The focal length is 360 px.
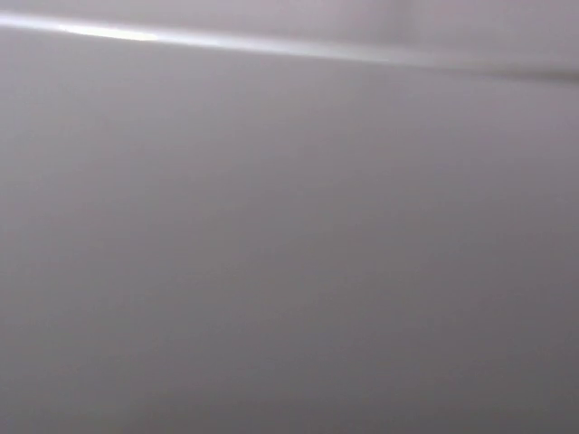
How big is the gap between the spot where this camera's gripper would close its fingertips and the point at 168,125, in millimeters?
83

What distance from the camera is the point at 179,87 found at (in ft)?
0.32

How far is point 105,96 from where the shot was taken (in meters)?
0.09

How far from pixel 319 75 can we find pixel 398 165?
0.154ft

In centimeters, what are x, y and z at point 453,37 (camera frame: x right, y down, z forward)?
(4.0, -4.6, 9.1)

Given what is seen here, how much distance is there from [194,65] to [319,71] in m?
0.04

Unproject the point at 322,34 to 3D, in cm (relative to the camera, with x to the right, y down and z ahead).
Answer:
(0.7, -4.8, 9.5)

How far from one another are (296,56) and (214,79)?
0.077 feet

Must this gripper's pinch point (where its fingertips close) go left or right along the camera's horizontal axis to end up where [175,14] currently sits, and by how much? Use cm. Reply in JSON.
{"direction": "left", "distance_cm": 2.8}

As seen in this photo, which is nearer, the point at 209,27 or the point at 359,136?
the point at 359,136

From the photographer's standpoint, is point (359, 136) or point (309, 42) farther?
point (309, 42)

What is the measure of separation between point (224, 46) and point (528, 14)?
3.09 inches

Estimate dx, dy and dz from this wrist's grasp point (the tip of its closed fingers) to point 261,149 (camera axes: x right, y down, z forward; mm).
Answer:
(-2, -33, -74)

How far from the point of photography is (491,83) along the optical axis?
0.10 meters

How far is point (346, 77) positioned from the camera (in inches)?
3.91

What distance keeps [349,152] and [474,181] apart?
2.4cm

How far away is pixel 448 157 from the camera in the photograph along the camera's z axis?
6.6 cm

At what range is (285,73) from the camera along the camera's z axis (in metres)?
0.10

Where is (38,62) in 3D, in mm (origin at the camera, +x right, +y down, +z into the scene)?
(-66, -39, 90)

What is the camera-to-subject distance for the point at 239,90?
0.312 feet

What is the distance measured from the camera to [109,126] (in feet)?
0.25

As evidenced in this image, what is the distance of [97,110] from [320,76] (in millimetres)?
58

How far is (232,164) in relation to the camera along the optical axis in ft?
0.23

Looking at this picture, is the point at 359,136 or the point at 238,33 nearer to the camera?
the point at 359,136
